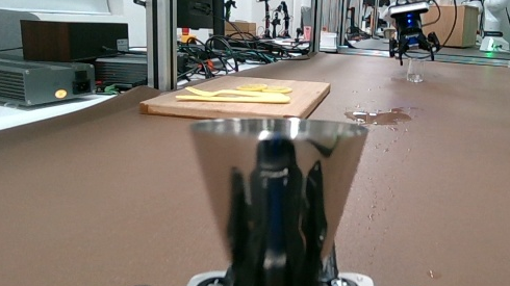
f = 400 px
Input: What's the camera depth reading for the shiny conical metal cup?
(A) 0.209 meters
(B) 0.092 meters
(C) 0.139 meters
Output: (B)
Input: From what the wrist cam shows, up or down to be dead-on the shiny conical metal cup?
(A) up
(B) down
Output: (A)
